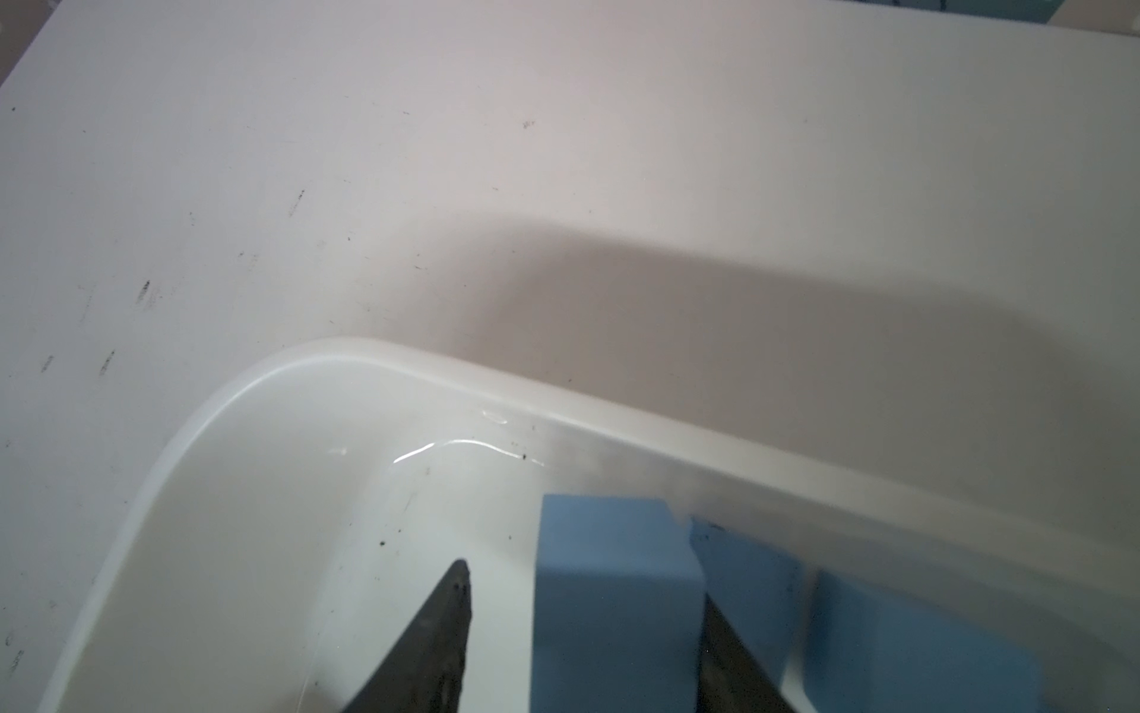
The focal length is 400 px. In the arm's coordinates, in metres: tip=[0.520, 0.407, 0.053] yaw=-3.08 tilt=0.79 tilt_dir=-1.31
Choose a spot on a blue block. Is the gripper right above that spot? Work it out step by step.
Blue block: pixel (616, 587)
Spot straight below the gripper: (569, 580)
Error right in the picture ~ 0.013 m
Error up in the picture ~ 0.004 m
Picture right, in the arm's axes = (cos(yaw), sin(yaw)) = (cos(-3.08), sin(-3.08)) = (-0.998, -0.062)
Picture up, in the arm's axes = (-sin(yaw), cos(yaw)) = (0.062, -0.998)
Move = error right * picture right + error up * picture up = 0.013 * (-0.998, -0.062) + 0.004 * (0.062, -0.998) = (-0.013, -0.005) m
New position = tip + move = (0.520, 0.407) + (-0.013, -0.005) = (0.507, 0.402) m
Distance to move = sqrt((-0.013)**2 + (-0.005)**2) = 0.014 m
Lined up (within 0.02 m)? 0.014 < 0.02, so yes
